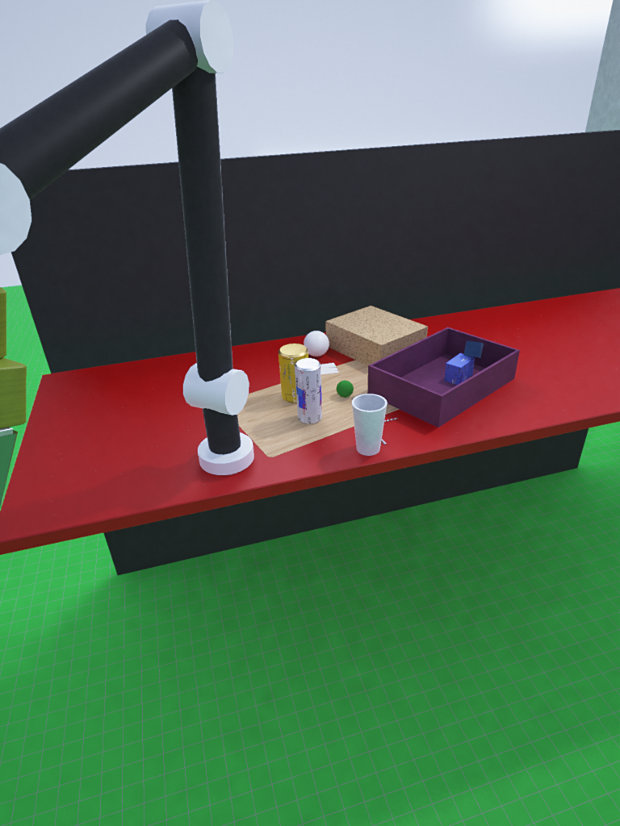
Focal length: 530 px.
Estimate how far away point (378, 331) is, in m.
1.358
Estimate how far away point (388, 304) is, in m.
1.721
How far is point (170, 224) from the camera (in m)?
1.418
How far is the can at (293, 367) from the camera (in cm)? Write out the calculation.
True span: about 13.2 cm
Opposite edges: (293, 344), (293, 402)
Span in the image = 402 - 344 = 58 px
Distance from the camera = focal length * true span / span in the image = 530 * 13.2 / 58 = 120.6 cm
